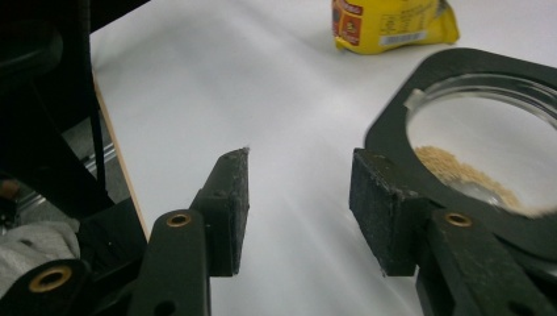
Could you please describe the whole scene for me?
Two dark gripper jaws reach over a white tabletop. On the right is a clear container with a thick black rim and some tan grains inside, and a yellow package sits at the top. Dark shapes and some grey fabric can be seen past the table's edge on the left.
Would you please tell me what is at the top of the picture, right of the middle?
A yellow package
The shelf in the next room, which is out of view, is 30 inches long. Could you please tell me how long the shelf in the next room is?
30 inches
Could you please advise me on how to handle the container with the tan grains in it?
Keep it steady to avoid spilling.
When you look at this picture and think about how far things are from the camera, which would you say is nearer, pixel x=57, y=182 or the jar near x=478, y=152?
The jar near x=478, y=152
